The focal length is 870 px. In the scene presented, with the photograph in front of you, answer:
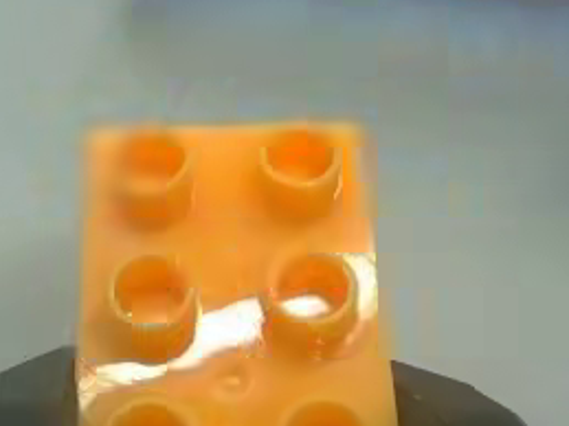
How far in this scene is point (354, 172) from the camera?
0.103 metres

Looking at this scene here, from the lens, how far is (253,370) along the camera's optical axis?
0.088m

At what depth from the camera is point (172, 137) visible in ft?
0.332

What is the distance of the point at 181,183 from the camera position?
96 millimetres

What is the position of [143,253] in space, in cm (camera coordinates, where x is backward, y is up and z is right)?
(-9.1, -0.4, -1.5)

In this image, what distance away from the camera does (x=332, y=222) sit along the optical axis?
9.9 centimetres

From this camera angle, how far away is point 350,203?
10.1 cm

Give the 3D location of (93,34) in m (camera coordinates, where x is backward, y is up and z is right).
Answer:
(-0.171, 0.035, -0.037)

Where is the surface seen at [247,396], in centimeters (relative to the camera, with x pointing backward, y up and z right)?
(-8.6, -1.8, -0.4)

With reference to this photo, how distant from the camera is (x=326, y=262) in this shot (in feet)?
0.306

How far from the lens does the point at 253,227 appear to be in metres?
0.098

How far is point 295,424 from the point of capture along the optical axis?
83 millimetres
